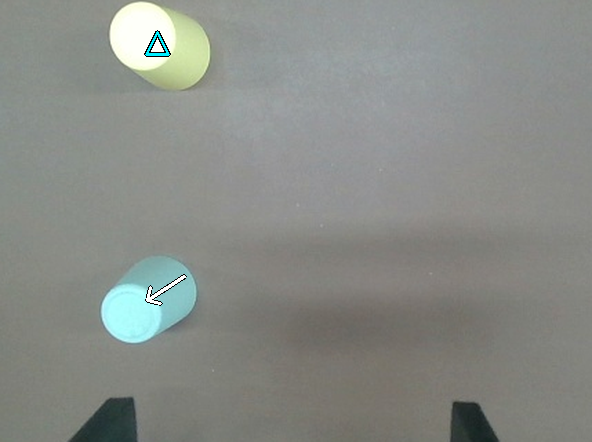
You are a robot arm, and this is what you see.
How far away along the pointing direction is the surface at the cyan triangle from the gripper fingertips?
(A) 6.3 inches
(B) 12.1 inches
(B)
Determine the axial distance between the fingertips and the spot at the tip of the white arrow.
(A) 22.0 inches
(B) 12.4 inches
(B)
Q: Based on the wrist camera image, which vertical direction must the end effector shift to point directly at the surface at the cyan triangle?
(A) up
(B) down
(A)
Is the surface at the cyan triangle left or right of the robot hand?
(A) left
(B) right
(A)
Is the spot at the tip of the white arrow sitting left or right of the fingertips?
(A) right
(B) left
(B)
